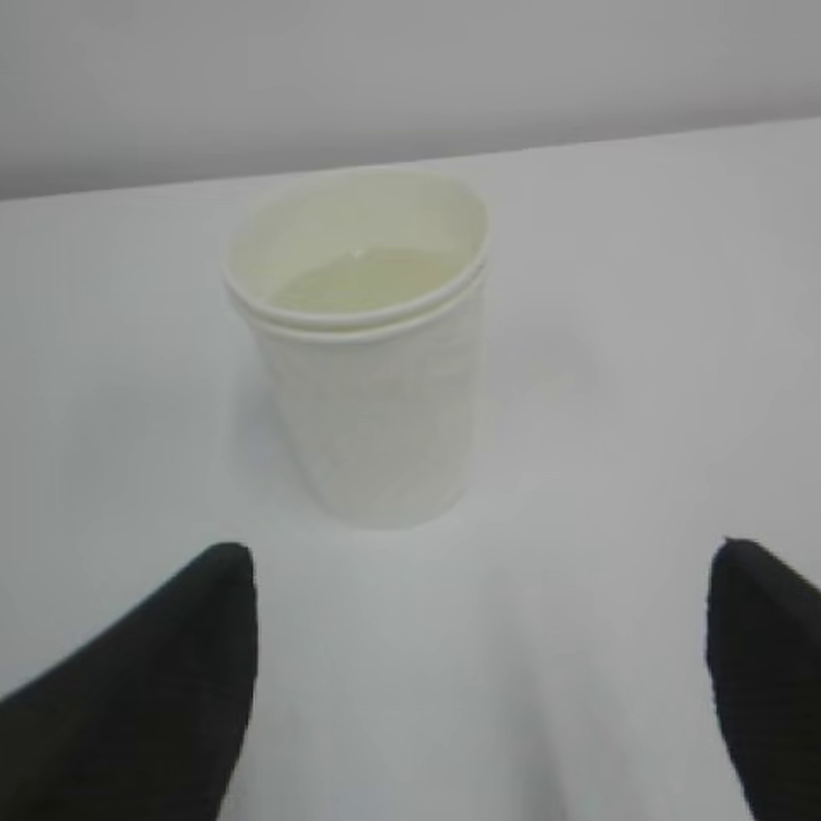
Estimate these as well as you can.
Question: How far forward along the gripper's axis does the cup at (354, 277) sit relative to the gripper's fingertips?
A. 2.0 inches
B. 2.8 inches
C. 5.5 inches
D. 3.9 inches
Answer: C

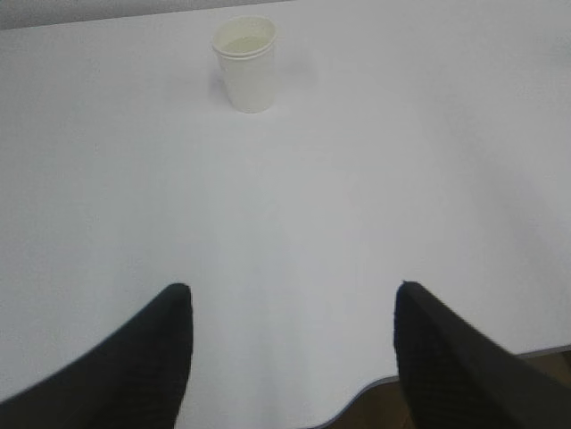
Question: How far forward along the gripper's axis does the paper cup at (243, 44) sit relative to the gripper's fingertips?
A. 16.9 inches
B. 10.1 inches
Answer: A

